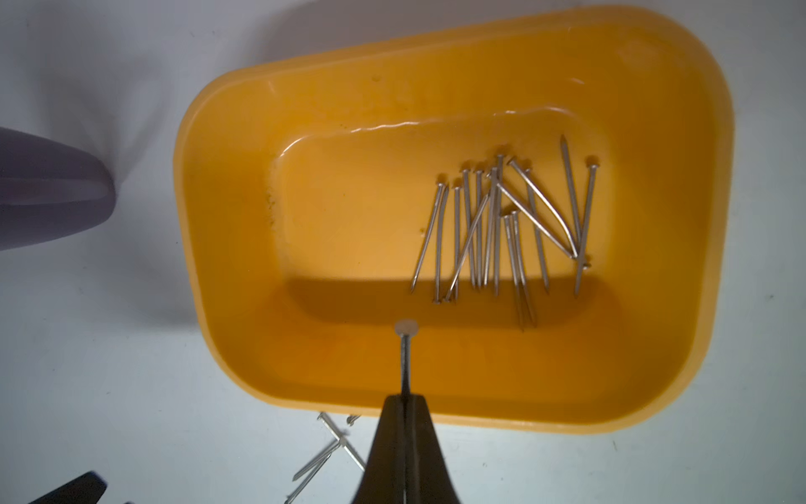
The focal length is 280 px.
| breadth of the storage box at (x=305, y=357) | 16.6 centimetres. |
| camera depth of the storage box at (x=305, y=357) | 18.6 centimetres. |
